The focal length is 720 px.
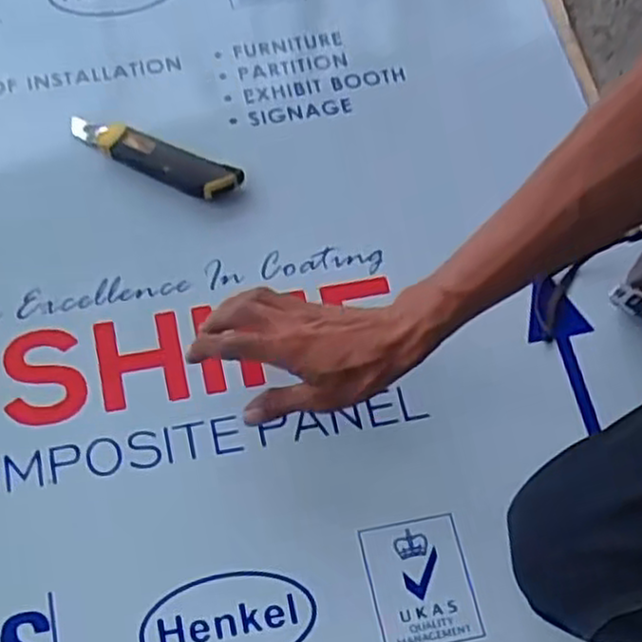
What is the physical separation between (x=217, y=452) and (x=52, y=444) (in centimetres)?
12.7

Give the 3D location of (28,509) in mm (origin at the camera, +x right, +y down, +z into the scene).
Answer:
(-219, 142, 512)

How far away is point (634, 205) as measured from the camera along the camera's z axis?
0.428m

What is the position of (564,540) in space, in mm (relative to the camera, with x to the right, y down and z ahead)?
(150, 138, 437)

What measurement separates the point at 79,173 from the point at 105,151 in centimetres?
3.1

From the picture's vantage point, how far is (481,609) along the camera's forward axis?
1.669 feet

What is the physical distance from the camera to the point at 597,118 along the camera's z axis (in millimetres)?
414

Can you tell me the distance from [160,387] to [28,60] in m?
0.335

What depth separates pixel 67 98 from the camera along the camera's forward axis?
69.0 centimetres

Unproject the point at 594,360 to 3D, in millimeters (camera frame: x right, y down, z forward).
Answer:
(229, 39, 629)

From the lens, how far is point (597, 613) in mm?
431

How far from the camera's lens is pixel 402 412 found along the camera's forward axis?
0.573 metres

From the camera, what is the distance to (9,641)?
46.5cm

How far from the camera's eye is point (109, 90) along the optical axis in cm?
69.8

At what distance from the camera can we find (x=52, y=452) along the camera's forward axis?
1.746 ft
